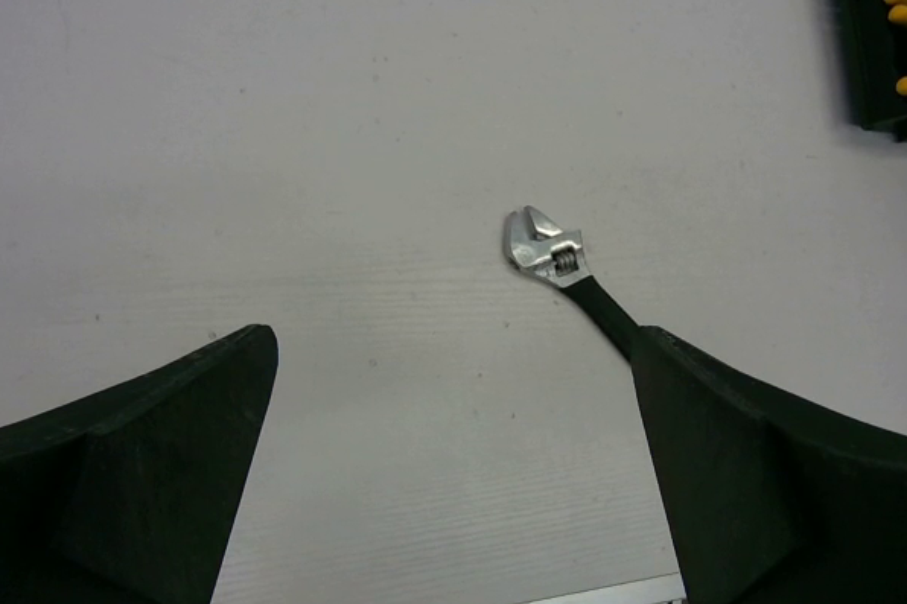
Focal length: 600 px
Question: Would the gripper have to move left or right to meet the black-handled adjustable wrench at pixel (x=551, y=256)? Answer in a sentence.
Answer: That's right.

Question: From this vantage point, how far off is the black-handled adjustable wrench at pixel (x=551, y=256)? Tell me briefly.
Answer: Somewhere near 38.1 centimetres.

